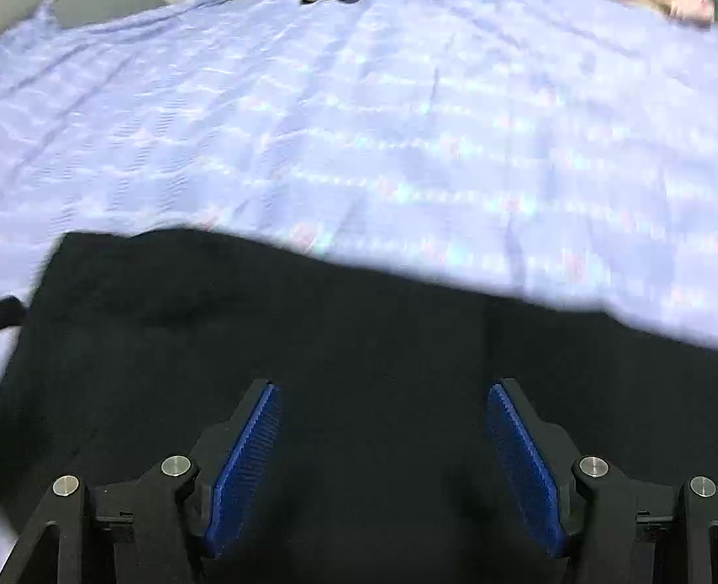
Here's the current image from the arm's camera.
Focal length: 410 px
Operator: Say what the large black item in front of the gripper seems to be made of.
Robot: It seems to be made of soft fabric.
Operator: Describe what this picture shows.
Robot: A gripper with two blue-padded fingers is over a piece of black fabric lying on a pale blue patterned cloth.
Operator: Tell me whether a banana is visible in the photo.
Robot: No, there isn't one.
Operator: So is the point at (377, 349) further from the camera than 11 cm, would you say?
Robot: Yes.
